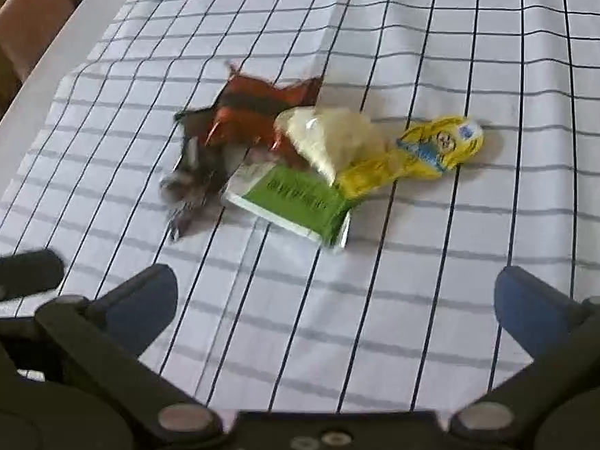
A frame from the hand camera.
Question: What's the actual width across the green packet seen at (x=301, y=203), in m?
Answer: 0.047 m

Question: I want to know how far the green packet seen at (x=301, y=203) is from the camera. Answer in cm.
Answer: 38.6 cm

